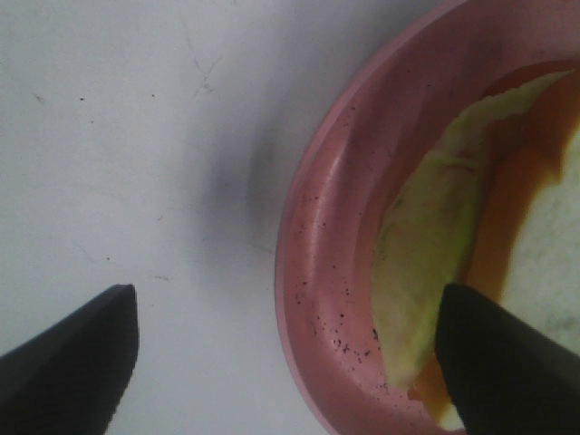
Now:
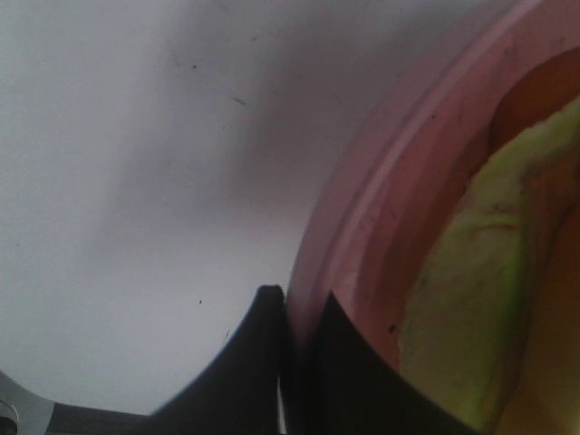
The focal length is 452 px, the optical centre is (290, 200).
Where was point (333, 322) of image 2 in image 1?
on the gripper
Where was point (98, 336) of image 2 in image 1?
out of view
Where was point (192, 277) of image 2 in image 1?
out of view
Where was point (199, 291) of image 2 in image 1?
out of view
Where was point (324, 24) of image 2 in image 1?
[224, 190]
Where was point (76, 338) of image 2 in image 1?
out of view
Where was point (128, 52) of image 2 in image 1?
[34, 270]
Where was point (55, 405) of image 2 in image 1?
out of view
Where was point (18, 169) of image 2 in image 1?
out of view
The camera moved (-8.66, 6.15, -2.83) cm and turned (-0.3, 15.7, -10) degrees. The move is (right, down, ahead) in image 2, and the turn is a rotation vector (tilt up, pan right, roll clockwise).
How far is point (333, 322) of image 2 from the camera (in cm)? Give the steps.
In image 1: it moves with the camera, so can't triangulate
Depth ≈ 9.5 cm
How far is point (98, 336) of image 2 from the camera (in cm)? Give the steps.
In image 1: out of view, so can't triangulate
Depth ≈ 21.0 cm
